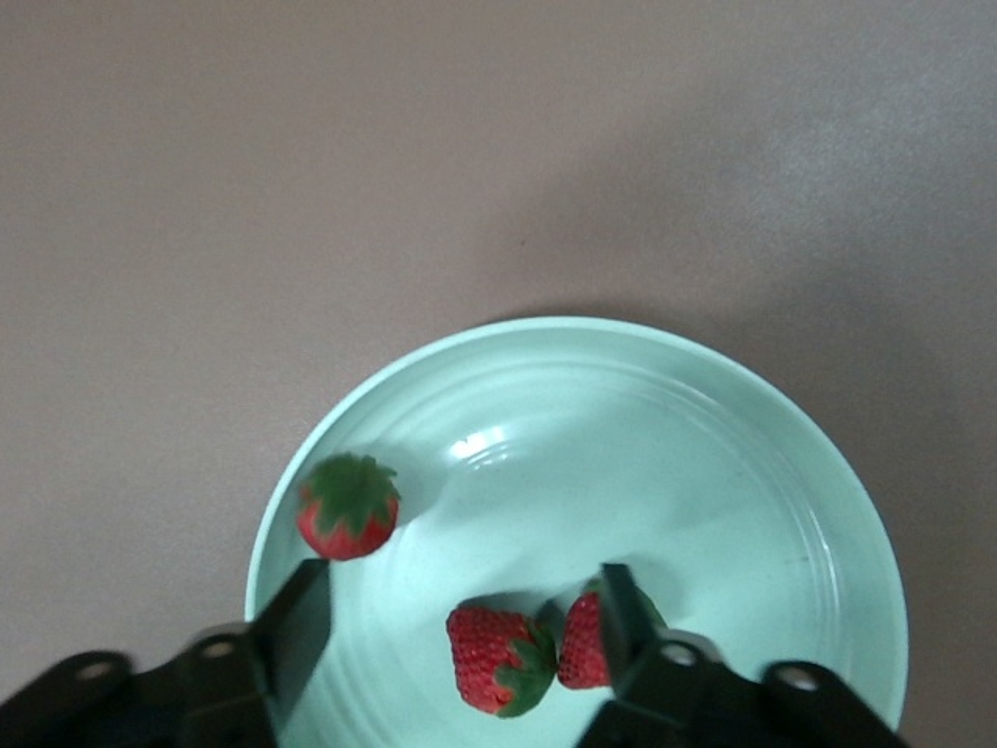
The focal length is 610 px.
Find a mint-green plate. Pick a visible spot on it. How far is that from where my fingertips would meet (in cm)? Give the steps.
Where the fingertips would meet: pixel (465, 609), depth ~ 16.4 cm
Mint-green plate: pixel (555, 444), depth ~ 19.8 cm
Ahead = object depth - fingertip depth = 19.8 - 16.4 = 3.4 cm
Right of the fingertips ~ 2.7 cm
Down from the fingertips ~ -4.1 cm
Total distance = sqrt(ahead**2 + right**2 + down**2) = sqrt(3.4**2 + 2.7**2 + (-4.1)**2) = 6.0 cm
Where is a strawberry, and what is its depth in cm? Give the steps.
Location: (348, 515)
Edges: (345, 558), (351, 454)
Size in pixels = sqrt((351 - 345)**2 + (558 - 454)**2) = 104 px
Real size ~ 3.2 cm
Distance = focal length * real size / size in pixels = 610 * 3.2 / 104 = 18.8 cm
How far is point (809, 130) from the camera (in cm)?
18.9
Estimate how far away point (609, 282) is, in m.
0.197
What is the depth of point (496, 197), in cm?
19.9
